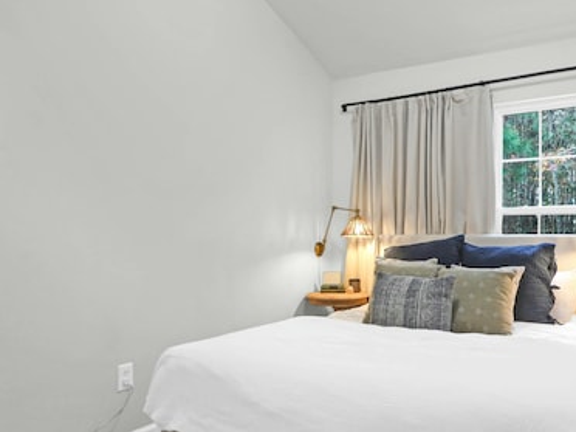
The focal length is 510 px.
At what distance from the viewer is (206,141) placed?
3235 millimetres

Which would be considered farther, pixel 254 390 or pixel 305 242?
pixel 305 242

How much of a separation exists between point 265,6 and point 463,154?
5.86 ft

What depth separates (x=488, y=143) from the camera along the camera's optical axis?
3613mm

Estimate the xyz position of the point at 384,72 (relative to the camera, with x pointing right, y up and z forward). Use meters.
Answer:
(0.80, 1.17, 4.21)

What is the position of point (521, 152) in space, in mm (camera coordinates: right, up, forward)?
(1714, 464, 3652)

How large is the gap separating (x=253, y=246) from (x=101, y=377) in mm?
1325

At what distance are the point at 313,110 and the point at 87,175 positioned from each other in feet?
7.05

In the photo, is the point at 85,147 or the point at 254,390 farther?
the point at 85,147

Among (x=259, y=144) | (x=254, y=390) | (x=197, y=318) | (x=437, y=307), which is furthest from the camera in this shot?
(x=259, y=144)

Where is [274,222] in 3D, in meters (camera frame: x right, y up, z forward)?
(-0.09, -0.05, 3.79)

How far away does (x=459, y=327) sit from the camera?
8.09 feet

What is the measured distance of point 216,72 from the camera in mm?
3345

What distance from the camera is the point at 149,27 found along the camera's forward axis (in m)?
2.92

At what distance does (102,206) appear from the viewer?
2630 mm

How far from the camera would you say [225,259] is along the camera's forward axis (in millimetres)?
3328

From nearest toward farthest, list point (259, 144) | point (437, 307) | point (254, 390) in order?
point (254, 390) < point (437, 307) < point (259, 144)

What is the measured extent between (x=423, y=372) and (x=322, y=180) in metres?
2.81

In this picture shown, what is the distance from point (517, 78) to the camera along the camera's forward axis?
3.54 meters

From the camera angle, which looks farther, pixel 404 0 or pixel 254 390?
pixel 404 0

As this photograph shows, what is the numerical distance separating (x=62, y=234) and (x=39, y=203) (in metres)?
0.17

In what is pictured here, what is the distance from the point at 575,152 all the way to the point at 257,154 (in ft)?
7.27

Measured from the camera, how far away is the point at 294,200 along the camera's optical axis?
4.01m
